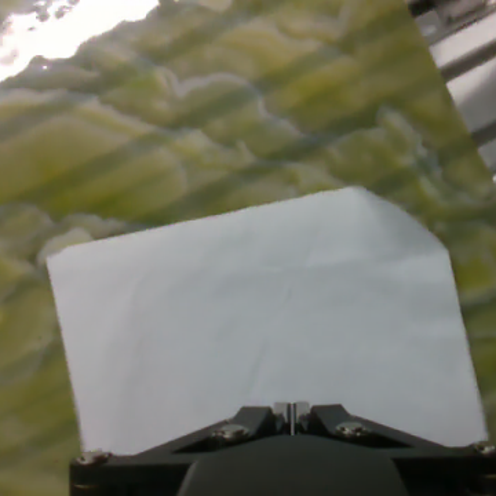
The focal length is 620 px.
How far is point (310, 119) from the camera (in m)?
0.344
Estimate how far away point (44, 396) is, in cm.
33.3
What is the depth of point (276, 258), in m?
0.339
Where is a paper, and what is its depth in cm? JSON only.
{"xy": [280, 302], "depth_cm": 33.8}
